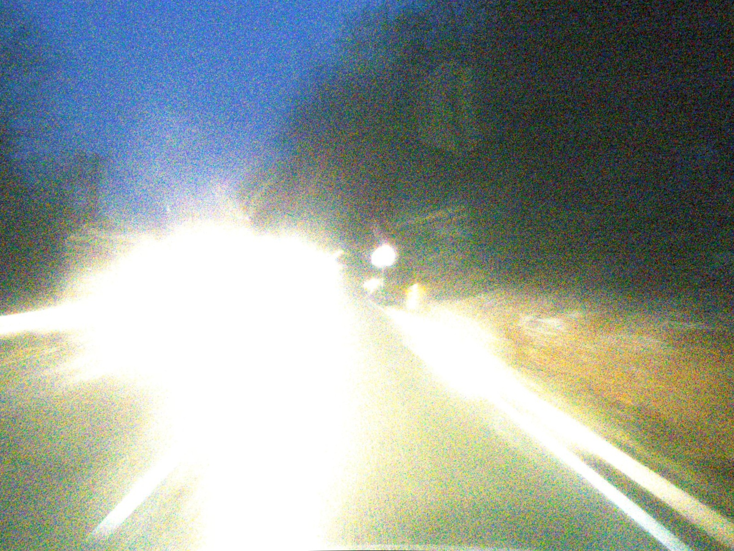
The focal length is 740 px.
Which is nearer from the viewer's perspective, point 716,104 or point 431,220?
point 716,104

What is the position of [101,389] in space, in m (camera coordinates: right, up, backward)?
(-3.53, -1.44, -9.85)

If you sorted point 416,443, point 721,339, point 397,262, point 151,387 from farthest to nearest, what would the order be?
point 397,262 → point 151,387 → point 721,339 → point 416,443

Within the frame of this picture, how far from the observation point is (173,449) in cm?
650

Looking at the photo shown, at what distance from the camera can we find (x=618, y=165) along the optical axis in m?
20.4

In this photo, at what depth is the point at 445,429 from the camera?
297 inches

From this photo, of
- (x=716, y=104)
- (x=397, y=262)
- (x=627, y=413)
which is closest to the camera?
(x=627, y=413)

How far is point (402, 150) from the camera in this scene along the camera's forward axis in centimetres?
3602

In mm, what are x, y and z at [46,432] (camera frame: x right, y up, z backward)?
(-3127, -1462, -7242)

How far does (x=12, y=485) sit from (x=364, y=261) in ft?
157

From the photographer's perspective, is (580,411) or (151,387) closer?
(580,411)

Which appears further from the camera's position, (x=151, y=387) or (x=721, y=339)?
(x=151, y=387)

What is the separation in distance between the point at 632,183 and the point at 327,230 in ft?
113

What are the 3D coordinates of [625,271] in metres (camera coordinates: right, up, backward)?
(5.24, 0.08, -15.00)

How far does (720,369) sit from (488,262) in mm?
44372

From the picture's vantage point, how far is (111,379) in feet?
34.4

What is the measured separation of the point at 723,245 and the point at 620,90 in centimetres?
591

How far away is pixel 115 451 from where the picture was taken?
21.7ft

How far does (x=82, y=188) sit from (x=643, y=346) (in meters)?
24.3

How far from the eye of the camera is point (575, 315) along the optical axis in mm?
14441

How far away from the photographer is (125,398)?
9.20 m

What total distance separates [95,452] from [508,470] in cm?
358

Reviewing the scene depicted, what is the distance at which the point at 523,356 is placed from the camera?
44.0ft
